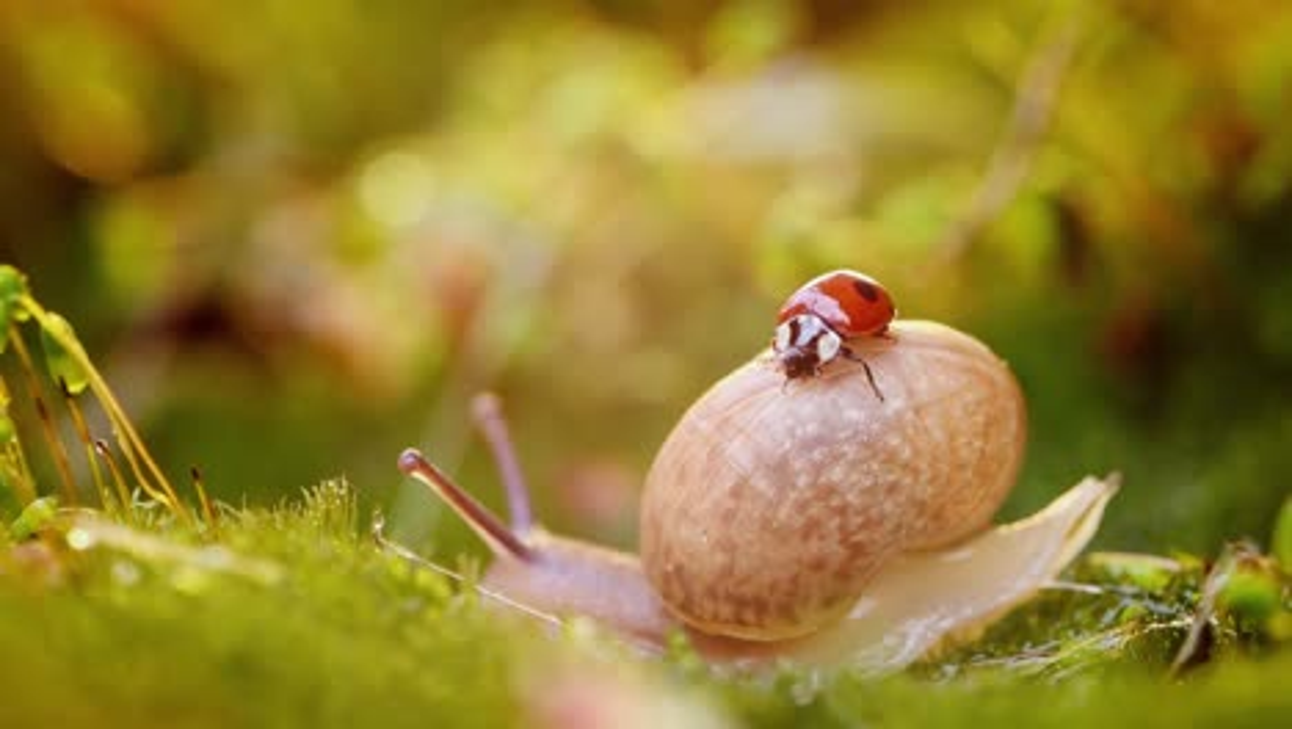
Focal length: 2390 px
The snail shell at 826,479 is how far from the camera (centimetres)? 12.5 cm
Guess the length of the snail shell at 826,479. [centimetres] 2.2 cm
